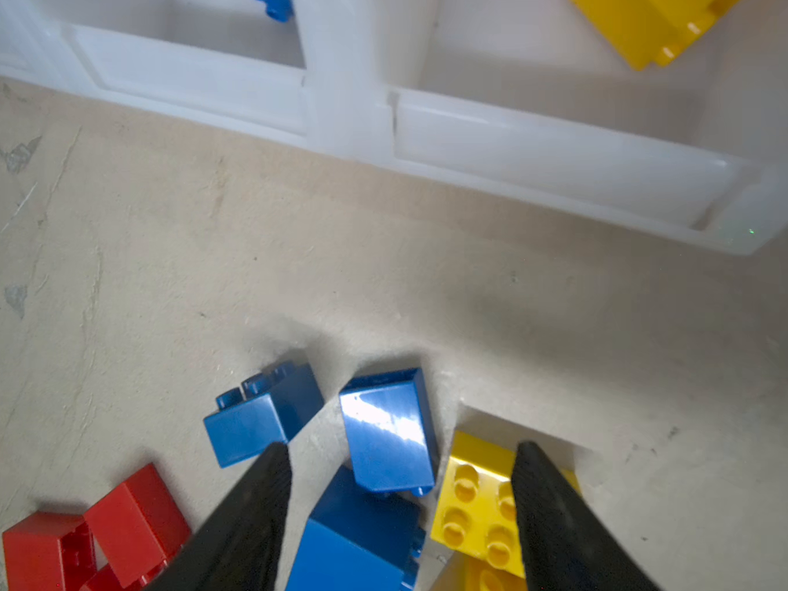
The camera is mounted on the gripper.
- To drag a selection box from the center of the blue lego located at (387, 412) to the center of the yellow lego located at (475, 511) in top-origin pixel coordinates, would the y displacement be positive or negative?
[A] positive
[B] negative
- A
- If the blue brick located at (267, 409) stays put and the yellow lego located at (475, 511) is nudged so they separate, which way is the yellow lego located at (475, 511) nudged, right or left, as the camera sees it?
[A] left
[B] right
- B
- If this photo were mirrored left-to-right, would the blue brick located at (267, 409) then appear to the left of the blue lego located at (387, 412)?
[A] no
[B] yes
- A
